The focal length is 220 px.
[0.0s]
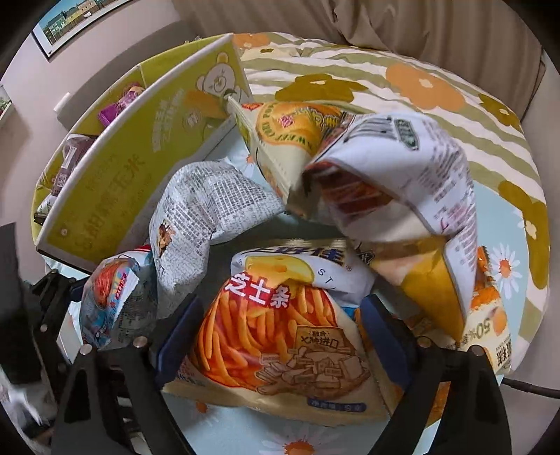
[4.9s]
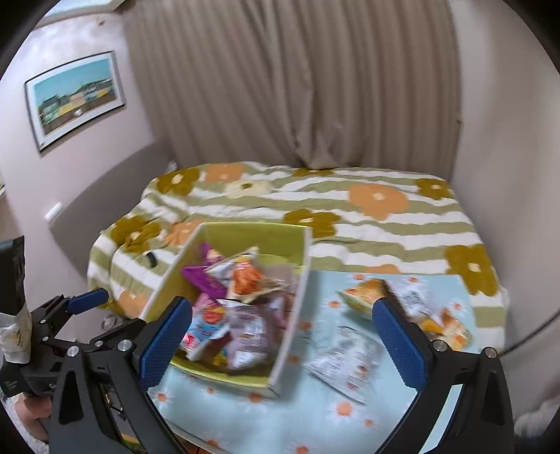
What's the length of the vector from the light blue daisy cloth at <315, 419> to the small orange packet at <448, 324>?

From the light blue daisy cloth at <315, 419> to the small orange packet at <448, 324> it is 27.2 centimeters.

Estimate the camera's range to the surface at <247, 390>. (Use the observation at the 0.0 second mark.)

The camera sees the surface at <247, 390> at a depth of 7.3 centimeters.

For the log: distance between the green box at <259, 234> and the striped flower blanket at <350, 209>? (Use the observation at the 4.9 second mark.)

Measured point to point, the green box at <259, 234> and the striped flower blanket at <350, 209> are 58.9 centimeters apart.

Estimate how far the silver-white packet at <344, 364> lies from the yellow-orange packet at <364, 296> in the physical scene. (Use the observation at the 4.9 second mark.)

The yellow-orange packet at <364, 296> and the silver-white packet at <344, 364> sit about 11.3 centimeters from each other.

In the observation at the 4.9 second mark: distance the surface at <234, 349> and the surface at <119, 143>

The straight-line distance between the surface at <234, 349> and the surface at <119, 143> is 153.7 centimeters.

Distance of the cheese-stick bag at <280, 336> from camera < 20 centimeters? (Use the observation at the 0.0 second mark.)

yes

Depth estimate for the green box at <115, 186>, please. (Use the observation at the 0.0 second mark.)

The camera sees the green box at <115, 186> at a depth of 14.2 centimeters.

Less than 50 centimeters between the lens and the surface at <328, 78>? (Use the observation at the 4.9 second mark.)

no

